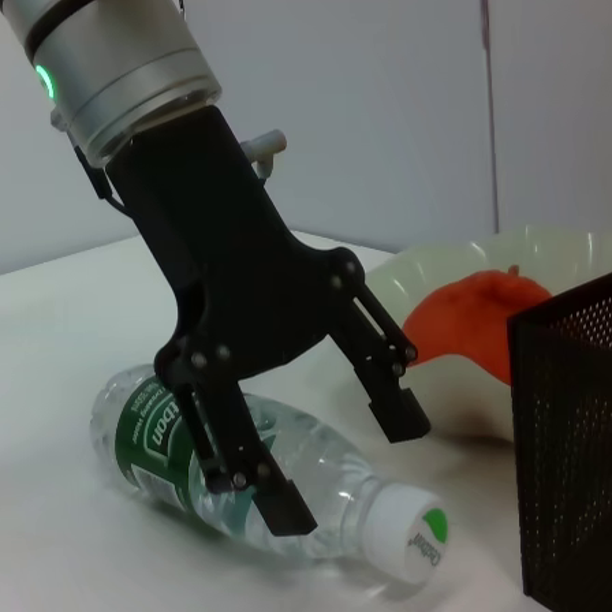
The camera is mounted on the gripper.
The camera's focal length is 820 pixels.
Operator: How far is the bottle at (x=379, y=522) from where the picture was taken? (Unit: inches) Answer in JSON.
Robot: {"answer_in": 11.6}
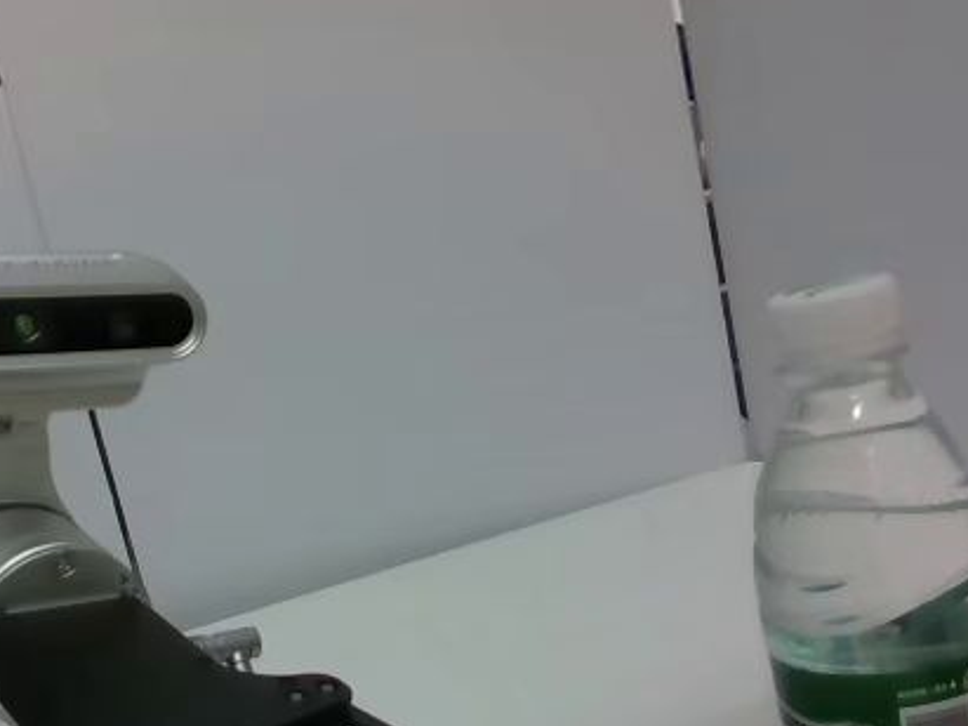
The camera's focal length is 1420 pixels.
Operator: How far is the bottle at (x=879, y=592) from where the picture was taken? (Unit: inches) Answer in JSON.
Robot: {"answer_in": 14.2}
